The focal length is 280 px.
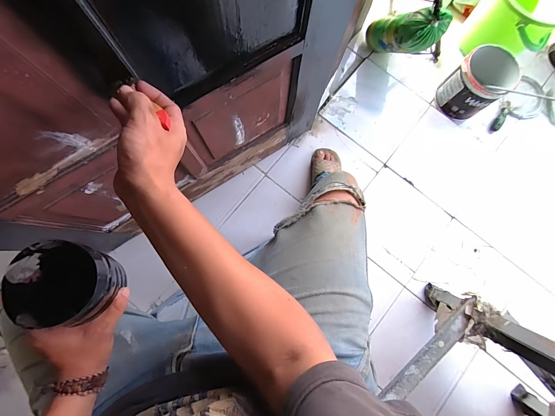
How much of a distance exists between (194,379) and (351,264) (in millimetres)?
243

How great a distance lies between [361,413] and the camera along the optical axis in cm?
19.6

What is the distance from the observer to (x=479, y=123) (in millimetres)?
1147

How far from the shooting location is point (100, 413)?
328 mm

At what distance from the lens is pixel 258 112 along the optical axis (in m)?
0.682

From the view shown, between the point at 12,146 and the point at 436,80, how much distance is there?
1291mm

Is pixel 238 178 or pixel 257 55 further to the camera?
pixel 238 178

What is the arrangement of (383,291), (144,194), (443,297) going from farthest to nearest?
(383,291)
(443,297)
(144,194)

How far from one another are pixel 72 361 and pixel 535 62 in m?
1.863

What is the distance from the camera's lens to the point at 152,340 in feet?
1.256

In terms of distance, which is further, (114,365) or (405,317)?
(405,317)

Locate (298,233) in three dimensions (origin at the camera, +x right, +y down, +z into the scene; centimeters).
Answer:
(3.2, 4.0, 43.3)

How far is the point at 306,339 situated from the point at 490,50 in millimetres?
1170

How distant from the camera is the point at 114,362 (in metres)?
0.361

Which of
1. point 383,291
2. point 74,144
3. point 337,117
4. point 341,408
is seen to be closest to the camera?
point 341,408

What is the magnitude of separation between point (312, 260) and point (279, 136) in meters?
0.554

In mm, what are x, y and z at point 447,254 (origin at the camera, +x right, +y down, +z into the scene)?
(585, 160, 969)

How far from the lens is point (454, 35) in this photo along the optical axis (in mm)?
1182

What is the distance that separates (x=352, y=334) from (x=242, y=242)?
0.625 meters

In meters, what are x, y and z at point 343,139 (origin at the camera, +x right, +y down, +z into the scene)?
(0.238, -0.246, 1.018)

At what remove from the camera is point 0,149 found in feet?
1.153

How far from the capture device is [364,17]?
3.659 ft

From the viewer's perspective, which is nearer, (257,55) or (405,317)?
(257,55)
